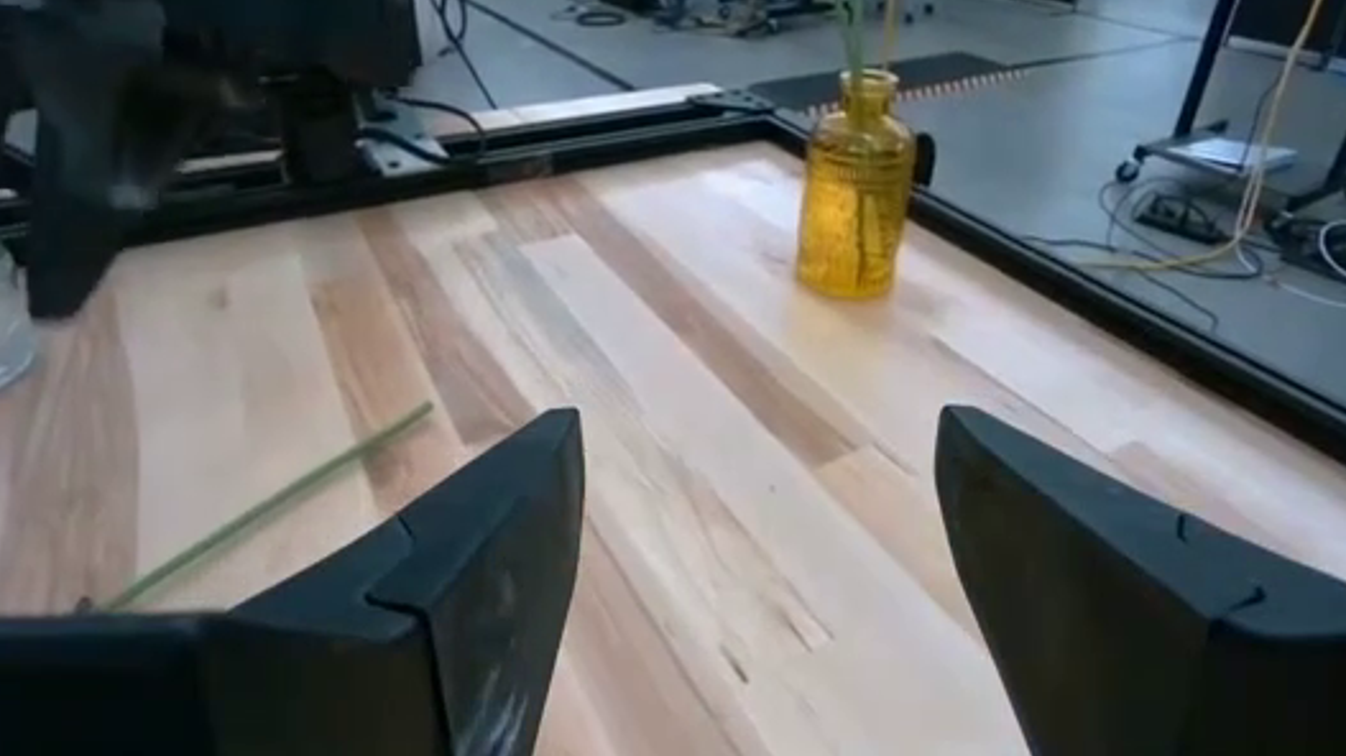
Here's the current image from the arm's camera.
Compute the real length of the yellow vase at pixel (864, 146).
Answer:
around 13.6 cm
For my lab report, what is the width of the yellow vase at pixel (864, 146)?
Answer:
around 6.2 cm
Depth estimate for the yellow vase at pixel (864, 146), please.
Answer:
around 47.3 cm
